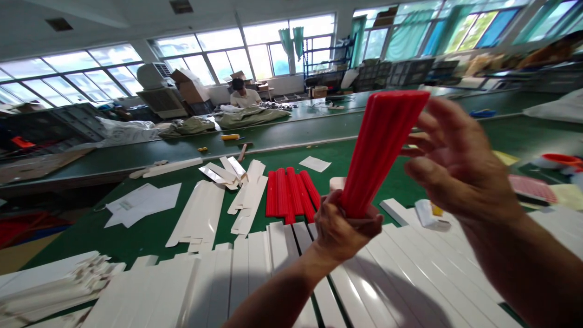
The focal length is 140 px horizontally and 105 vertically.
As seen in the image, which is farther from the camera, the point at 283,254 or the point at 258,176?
the point at 258,176

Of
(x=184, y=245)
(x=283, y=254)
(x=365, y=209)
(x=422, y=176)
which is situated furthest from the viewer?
(x=184, y=245)

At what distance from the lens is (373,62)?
5.00m

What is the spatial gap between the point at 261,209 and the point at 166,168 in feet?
2.82

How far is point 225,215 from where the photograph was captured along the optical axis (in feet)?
2.03

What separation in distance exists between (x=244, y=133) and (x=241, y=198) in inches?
38.95

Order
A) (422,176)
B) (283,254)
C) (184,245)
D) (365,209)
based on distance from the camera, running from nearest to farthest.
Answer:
(422,176) < (365,209) < (283,254) < (184,245)

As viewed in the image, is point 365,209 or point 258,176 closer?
point 365,209

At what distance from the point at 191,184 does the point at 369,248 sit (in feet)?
2.96

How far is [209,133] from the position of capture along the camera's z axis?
154.6 centimetres

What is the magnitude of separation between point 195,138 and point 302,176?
4.440 ft

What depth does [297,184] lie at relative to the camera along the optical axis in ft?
2.31

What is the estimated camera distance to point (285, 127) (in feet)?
4.98

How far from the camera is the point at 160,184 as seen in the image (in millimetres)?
844

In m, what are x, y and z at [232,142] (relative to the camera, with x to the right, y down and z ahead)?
(-0.532, -0.262, 1.230)

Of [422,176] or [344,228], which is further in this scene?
[344,228]

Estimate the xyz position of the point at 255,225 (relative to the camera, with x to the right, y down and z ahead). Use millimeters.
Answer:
(-142, 320, 571)

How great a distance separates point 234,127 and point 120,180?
3.423ft

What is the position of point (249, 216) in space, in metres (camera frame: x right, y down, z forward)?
(-0.172, 0.282, 0.586)

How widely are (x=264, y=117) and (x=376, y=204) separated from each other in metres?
1.46

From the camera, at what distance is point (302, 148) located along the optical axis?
99.5cm

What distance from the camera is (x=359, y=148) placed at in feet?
0.49

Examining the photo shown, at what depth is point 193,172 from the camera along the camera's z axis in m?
0.88
